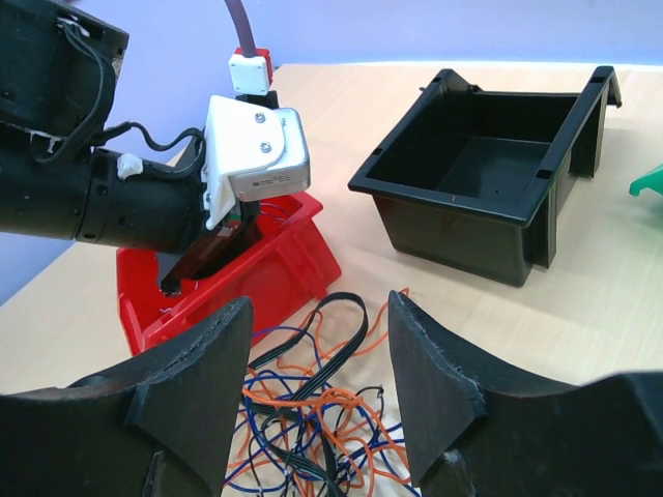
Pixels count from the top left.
Prompt: The black plastic bin at [470, 178] is the destination. Which way should the red bin at [288, 269] be pushed: left or right?
Response: right

Prompt: In the camera image, is the red bin at [288, 269] up or down from the black plastic bin at [470, 178]?
Response: down

